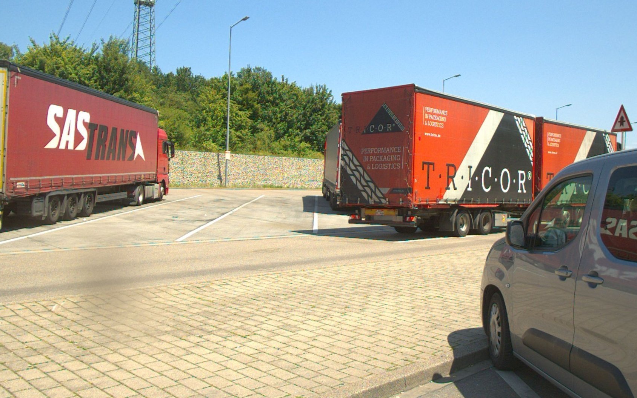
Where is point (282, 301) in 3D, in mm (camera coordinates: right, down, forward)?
(-422, 1147, 7200)

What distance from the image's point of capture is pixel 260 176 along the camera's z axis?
168 feet

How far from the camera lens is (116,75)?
146 feet

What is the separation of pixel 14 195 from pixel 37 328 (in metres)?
10.7

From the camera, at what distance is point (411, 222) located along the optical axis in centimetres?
1780

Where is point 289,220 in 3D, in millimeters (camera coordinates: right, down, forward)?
(-1068, 773, 22472)

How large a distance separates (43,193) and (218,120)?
34528 millimetres

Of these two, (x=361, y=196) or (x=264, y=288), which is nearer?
(x=264, y=288)

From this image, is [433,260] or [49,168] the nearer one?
[433,260]

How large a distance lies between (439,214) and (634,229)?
48.4 feet

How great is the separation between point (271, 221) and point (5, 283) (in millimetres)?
13716

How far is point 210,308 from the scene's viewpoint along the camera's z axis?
21.8 ft

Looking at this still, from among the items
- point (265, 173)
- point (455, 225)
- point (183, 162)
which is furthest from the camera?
point (265, 173)

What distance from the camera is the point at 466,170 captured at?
18394mm

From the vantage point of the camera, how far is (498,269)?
530cm

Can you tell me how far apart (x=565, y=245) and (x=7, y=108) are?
13.9 meters

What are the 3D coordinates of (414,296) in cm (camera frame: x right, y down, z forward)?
(123, 119, 783)

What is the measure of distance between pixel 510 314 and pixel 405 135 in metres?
11.4

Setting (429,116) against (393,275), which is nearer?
(393,275)

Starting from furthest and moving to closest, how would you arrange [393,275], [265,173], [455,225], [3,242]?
1. [265,173]
2. [455,225]
3. [3,242]
4. [393,275]

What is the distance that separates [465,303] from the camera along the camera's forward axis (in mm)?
7451

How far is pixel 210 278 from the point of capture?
9285 millimetres

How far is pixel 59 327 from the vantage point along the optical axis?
579cm
